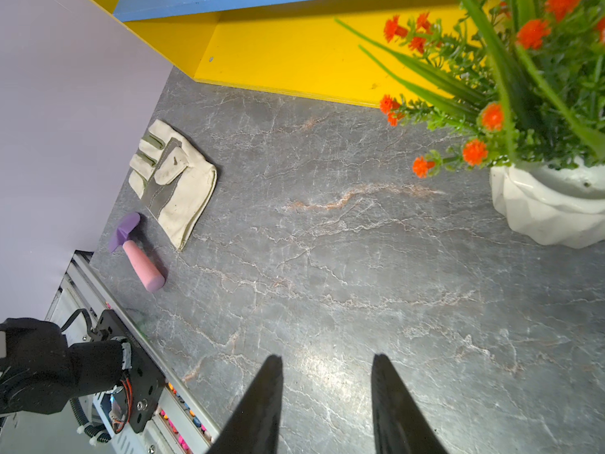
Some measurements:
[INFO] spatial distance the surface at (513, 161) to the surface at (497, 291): 145 millimetres
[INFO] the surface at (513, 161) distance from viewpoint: 96 millimetres
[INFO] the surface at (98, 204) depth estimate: 596 millimetres
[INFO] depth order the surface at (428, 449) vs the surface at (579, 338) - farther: The surface at (579, 338)
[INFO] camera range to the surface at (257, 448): 73 millimetres
